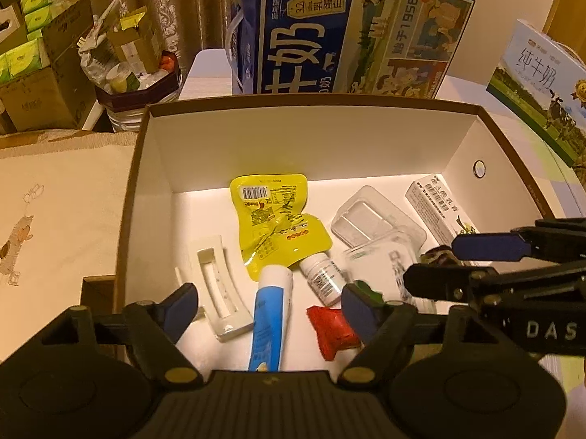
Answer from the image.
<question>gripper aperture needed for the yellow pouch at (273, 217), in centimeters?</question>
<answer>~7.4 centimeters</answer>
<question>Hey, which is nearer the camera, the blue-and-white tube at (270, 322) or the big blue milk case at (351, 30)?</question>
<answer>The blue-and-white tube</answer>
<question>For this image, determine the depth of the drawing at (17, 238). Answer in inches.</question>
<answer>~22.7 inches</answer>
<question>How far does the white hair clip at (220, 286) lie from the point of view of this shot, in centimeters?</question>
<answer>~26.1 centimeters</answer>
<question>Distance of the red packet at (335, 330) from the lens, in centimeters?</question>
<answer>~23.0 centimeters</answer>
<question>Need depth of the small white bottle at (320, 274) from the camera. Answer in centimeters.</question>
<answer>~25.0 centimeters</answer>
